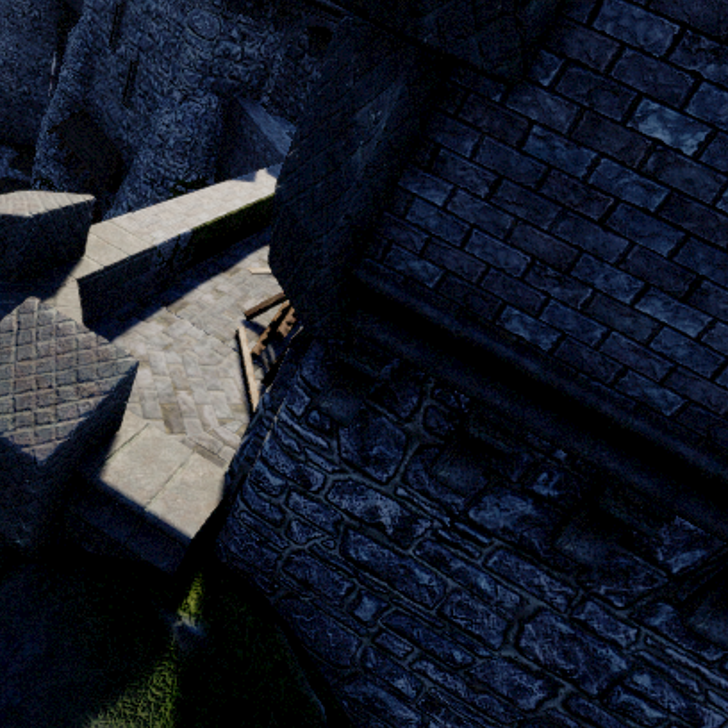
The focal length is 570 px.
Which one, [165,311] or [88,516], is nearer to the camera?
[88,516]

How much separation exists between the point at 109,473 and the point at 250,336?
5.10 metres

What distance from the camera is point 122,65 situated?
21140 mm

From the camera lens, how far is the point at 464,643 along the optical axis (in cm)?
529

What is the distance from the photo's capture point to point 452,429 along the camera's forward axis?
437 centimetres

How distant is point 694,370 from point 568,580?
2186mm

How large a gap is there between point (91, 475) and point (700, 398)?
5045 mm

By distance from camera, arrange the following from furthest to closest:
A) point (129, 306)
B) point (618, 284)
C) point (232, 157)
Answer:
point (232, 157) → point (129, 306) → point (618, 284)

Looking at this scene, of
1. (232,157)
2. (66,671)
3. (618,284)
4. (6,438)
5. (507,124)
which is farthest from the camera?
(232,157)

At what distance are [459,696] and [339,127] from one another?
16.8 feet

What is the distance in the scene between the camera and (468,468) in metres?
4.31

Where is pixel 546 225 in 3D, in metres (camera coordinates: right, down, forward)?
(0.96, -0.74, 3.10)

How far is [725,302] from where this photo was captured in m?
3.06

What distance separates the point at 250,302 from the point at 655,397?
8921mm

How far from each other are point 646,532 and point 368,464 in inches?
77.1

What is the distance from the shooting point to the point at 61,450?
4.90 metres

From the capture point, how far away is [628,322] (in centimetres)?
322

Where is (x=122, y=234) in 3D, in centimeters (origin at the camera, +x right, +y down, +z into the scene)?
(-407, -217, 908)

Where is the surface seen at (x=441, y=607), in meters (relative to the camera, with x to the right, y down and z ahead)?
(0.64, 2.09, 5.18)

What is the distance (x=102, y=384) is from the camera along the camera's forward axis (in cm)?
524

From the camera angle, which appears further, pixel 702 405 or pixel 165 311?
pixel 165 311

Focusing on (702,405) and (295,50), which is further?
(295,50)

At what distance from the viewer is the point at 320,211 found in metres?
3.33
